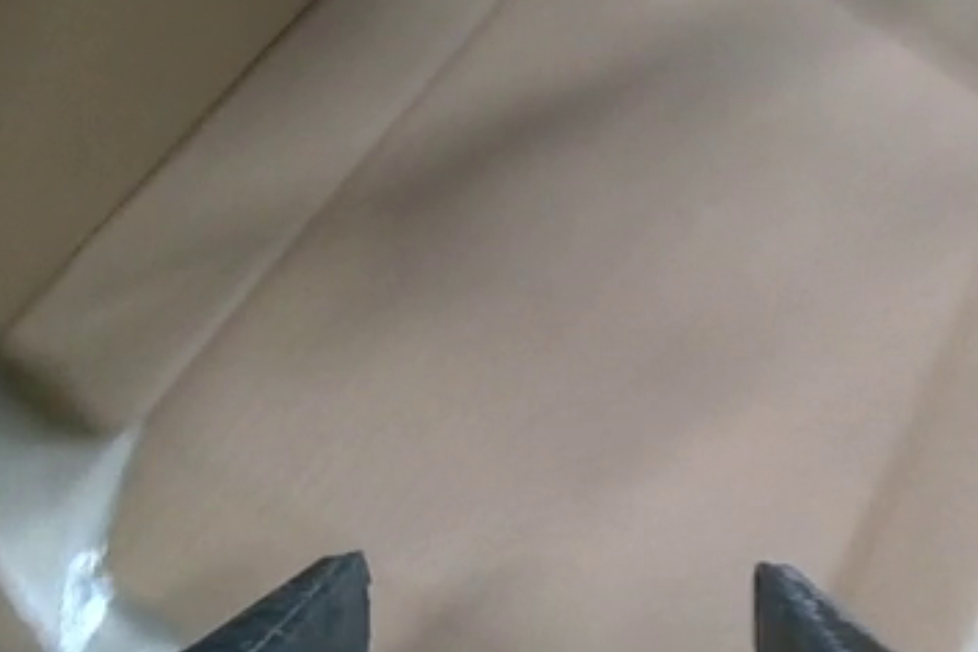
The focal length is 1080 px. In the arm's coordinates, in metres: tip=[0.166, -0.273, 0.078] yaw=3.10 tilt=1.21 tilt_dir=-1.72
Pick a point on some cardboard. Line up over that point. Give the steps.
Cardboard: pixel (714, 277)
Where the gripper would land: (473, 649)
Gap right in the image ~ 0.051 m
Gap up in the image ~ 0.086 m
Image right, in the arm's axes = (cos(yaw), sin(yaw)) = (cos(3.10), sin(3.10)) = (-0.999, 0.042)
Image up, in the arm's axes = (-sin(yaw), cos(yaw)) = (-0.042, -0.999)
Move = gap right * image right + gap up * image up = 0.051 * (-0.999, 0.042) + 0.086 * (-0.042, -0.999) = (-0.055, -0.084) m
New position = tip + move = (0.166, -0.273) + (-0.055, -0.084) = (0.111, -0.357) m
Length of the move = sqrt((-0.055)**2 + (-0.084)**2) = 0.100 m
Lined up already (within 0.02 m)? 0.100 >= 0.02, so no
